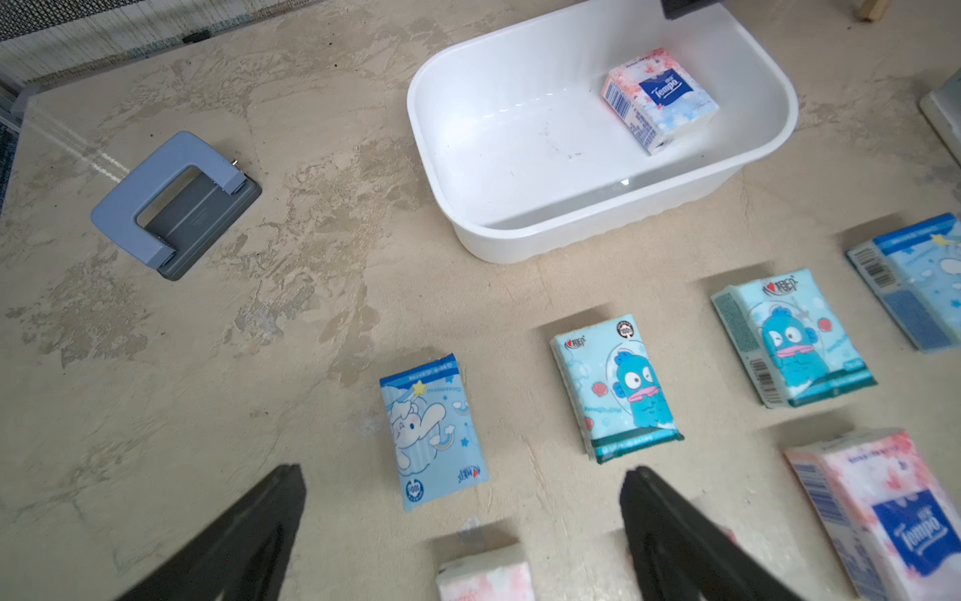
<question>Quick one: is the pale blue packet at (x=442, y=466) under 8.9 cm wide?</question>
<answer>Yes</answer>
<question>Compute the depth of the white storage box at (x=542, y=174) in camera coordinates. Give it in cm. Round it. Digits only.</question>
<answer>28</answer>
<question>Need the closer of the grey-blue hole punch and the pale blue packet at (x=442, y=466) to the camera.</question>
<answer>pale blue packet</answer>
